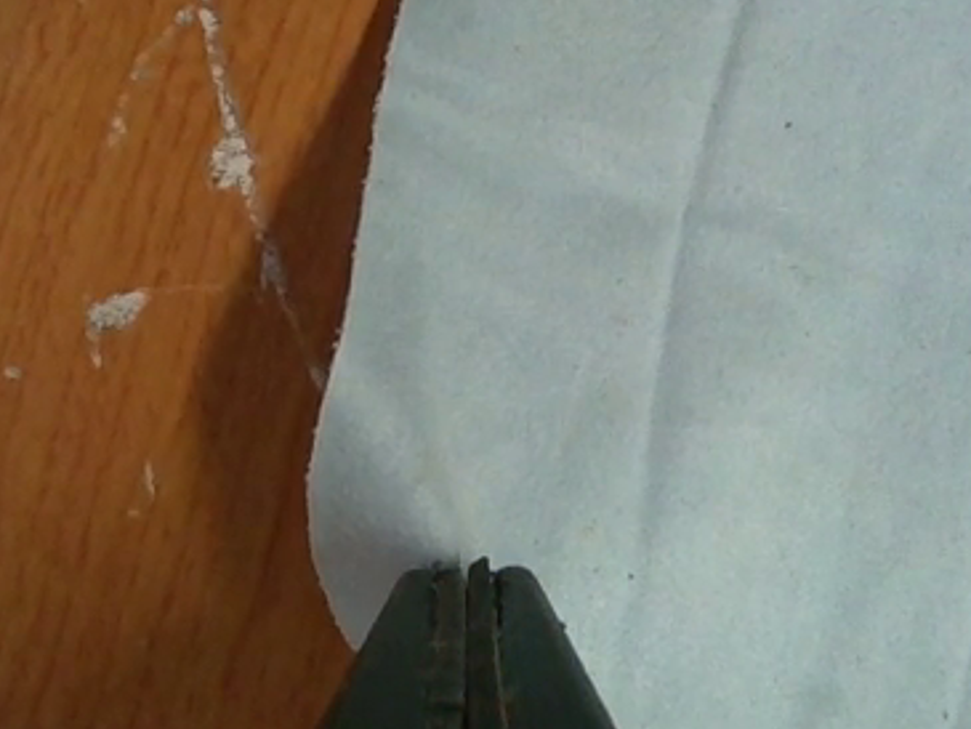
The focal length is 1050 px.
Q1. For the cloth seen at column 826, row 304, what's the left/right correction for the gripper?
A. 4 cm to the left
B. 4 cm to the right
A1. B.

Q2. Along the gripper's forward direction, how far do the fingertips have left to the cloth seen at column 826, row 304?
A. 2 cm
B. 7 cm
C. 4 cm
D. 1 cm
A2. C.

